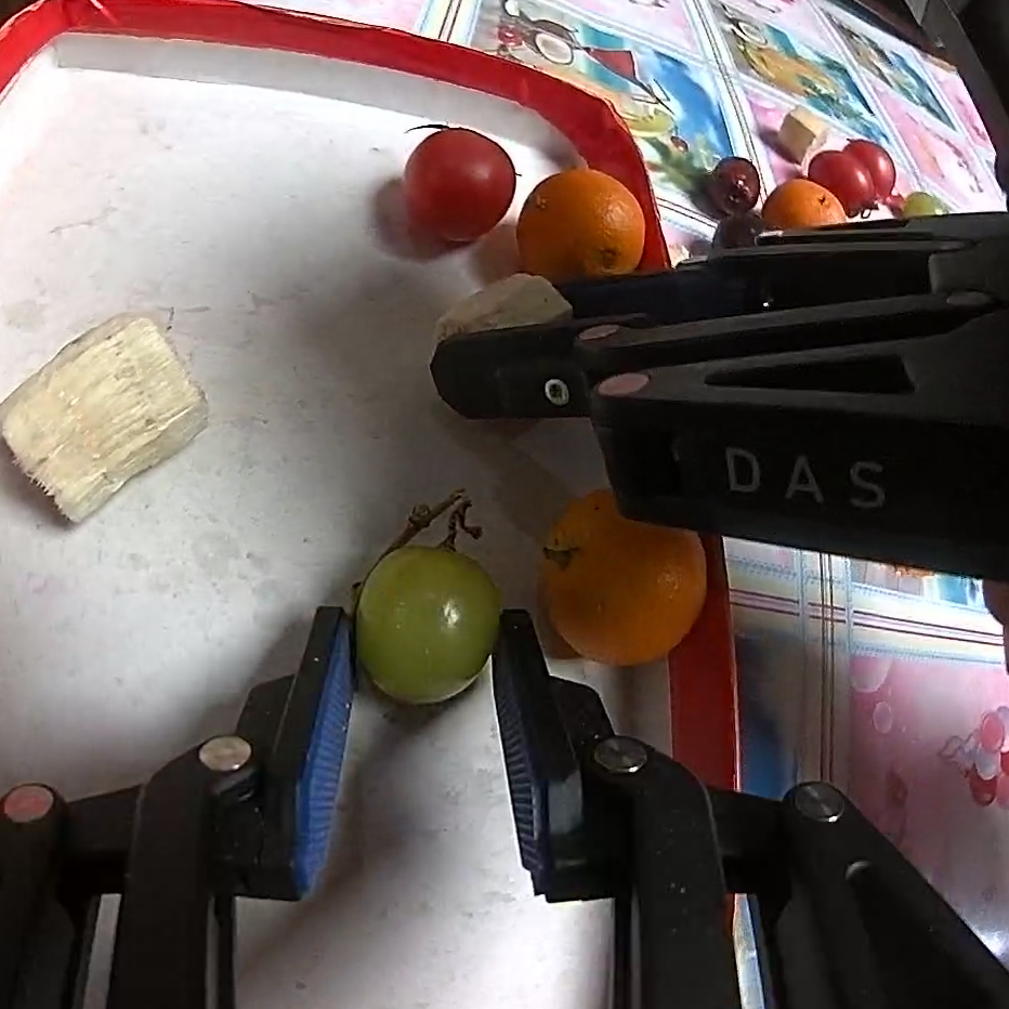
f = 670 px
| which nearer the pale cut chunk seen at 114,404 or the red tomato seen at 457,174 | pale cut chunk |
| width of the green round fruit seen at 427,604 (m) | 0.024 |
